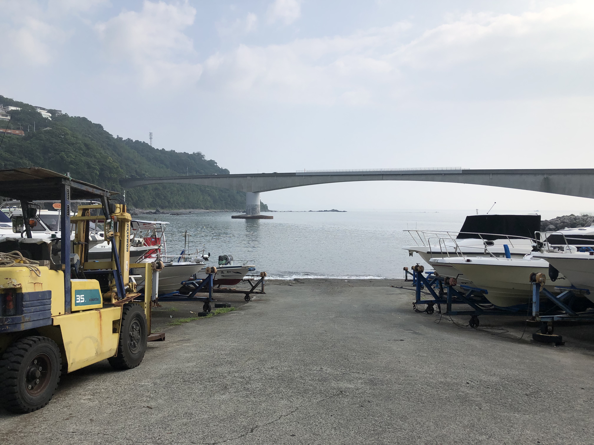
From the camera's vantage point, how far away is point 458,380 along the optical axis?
5727 mm

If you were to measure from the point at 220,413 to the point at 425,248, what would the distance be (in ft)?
43.0

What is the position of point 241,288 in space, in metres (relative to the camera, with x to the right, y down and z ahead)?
(-2.21, 2.64, 17.80)

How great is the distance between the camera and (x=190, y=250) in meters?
36.5

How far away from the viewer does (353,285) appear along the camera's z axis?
20.6m

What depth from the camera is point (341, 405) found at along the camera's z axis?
4766 mm

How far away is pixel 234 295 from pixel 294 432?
1306 centimetres

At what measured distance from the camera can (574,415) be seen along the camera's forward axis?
15.4 ft

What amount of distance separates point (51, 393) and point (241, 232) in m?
61.0

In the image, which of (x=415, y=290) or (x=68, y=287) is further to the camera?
(x=415, y=290)

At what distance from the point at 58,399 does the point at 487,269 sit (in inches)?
390

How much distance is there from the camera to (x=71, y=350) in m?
4.87

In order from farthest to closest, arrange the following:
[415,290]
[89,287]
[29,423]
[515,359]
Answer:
[415,290] → [515,359] → [89,287] → [29,423]

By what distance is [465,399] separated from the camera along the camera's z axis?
5035 millimetres

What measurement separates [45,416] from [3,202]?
1068cm

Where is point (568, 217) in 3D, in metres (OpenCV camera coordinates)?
(37.13, -0.63, 61.28)

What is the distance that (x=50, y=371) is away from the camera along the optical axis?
4668 millimetres

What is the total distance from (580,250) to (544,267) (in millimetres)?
1251

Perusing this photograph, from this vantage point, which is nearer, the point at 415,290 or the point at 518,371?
the point at 518,371

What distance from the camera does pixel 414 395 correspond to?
511 cm

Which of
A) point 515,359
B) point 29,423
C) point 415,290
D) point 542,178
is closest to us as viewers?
point 29,423

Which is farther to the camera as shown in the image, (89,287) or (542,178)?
(542,178)

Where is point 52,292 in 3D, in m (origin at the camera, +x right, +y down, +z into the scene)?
(-2.55, 0.73, 4.67)
